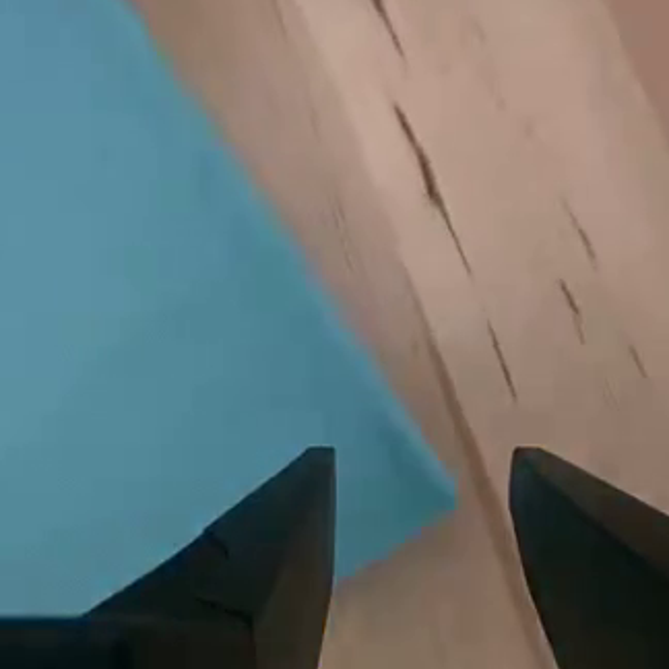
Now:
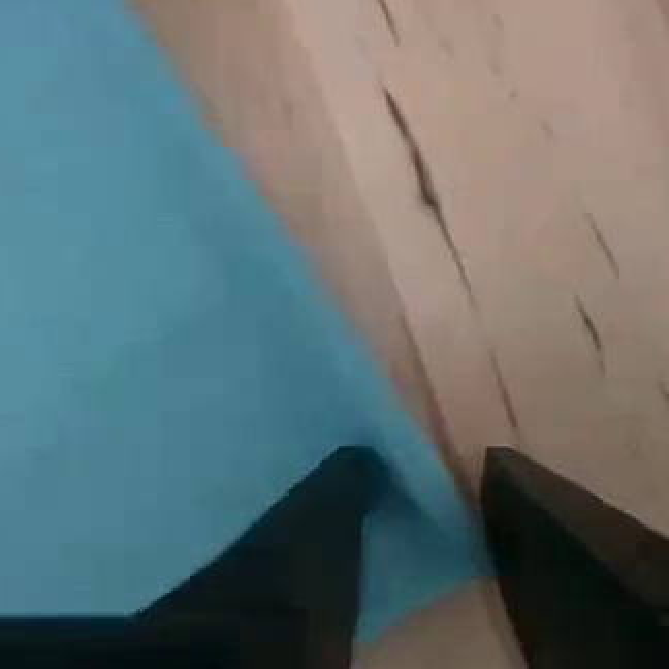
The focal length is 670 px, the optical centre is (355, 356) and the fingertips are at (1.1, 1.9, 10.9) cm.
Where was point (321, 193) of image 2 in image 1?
[343, 188]
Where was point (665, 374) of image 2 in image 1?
[635, 342]
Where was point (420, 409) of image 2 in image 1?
[434, 376]
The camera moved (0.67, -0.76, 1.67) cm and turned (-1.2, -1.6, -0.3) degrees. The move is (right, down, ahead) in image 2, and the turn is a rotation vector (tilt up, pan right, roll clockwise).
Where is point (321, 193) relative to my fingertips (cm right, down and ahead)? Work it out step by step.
Same point in image 1: (343, 188)
Lens distortion: small
Corrected for the turn = (343, 188) rotated by (1.2, 1.6, 0.3) degrees = (363, 173)
Shift in x = 363 - 321 = 42 px
Pixels from centre = 363 - 355 = 8 px
Depth = (focal length × move right - pixels from centre × move ahead) / shift = (670 × 0.67 - 8 × 1.67) / 42 = (448.9 - 13.36) / 42 = 435.54 / 42 = 10.4 cm
Right of the camera = (x - centre x) × depth / focal length = (321 - 355) × 10.4 / 670 = -0.5 cm
Down from the camera = (y - centre y) × depth / focal length = (193 - 356) × 10.4 / 670 = -2.5 cm
Offset = (right, down, depth) - fingertips = (-0.5, -2.5, 10.4) - (1.1, 1.9, 10.9) = (-1.6, -4.4, -0.5) cm
Would the fingertips close on that exact spot? no
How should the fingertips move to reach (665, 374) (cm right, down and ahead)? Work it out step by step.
Same point in image 1: (635, 342)
Lens distortion: small
Corrected for the turn = (635, 342) rotated by (1.2, 1.6, 0.3) degrees = (658, 329)
Shift in y = 329 - 374 = -45 px
Pixels from centre = 329 - 356 = -27 px
Depth = (focal length × move down - pixels from centre × move ahead) / shift = (670 × (-0.76) - (-27) × 1.67) / (-45) = (-509.2 - (-45.09)) / (-45) = -464.11 / (-45) = 10.3 cm
Right of the camera = (x - centre x) × depth / focal length = (665 - 355) × 10.3 / 670 = 4.8 cm
Down from the camera = (y - centre y) × depth / focal length = (374 - 356) × 10.3 / 670 = 0.3 cm
Offset = (right, down, depth) - fingertips = (4.8, 0.3, 10.3) - (1.1, 1.9, 10.9) = (3.7, -1.6, -0.6) cm
Would the fingertips close on that exact spot? maybe
